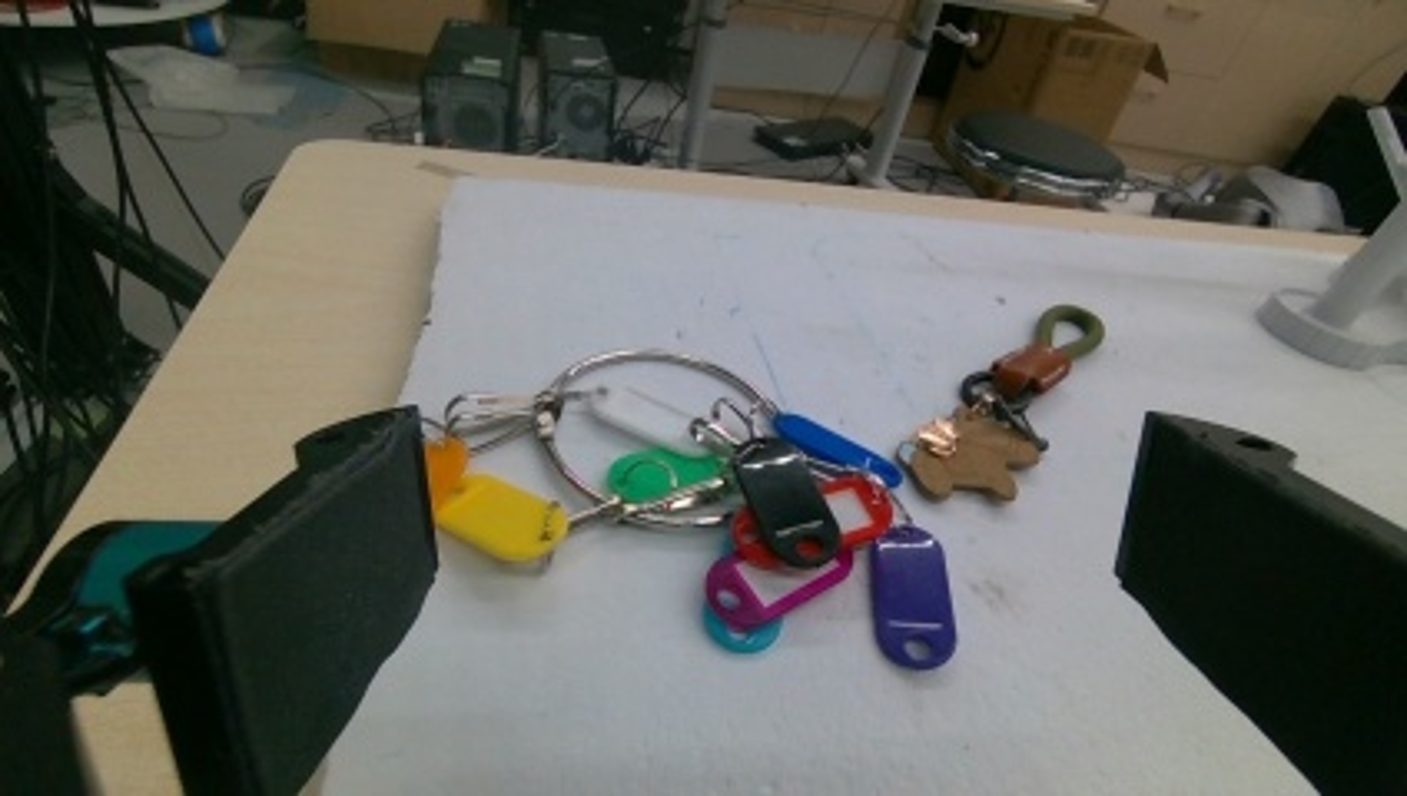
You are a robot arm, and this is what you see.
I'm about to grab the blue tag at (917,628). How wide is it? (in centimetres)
2.2 cm
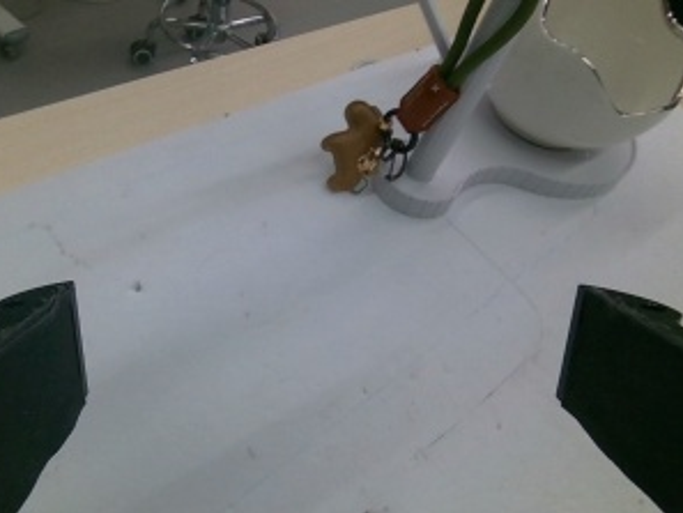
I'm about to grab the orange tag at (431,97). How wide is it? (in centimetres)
2.2 cm
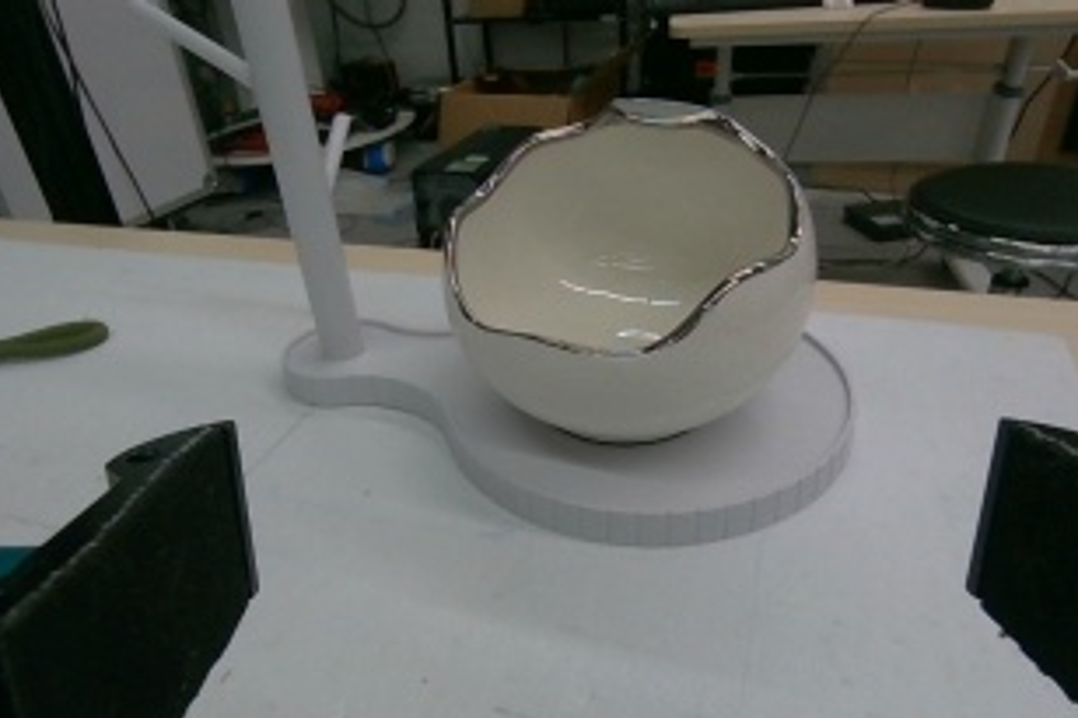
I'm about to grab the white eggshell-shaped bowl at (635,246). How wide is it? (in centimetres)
12.5 cm
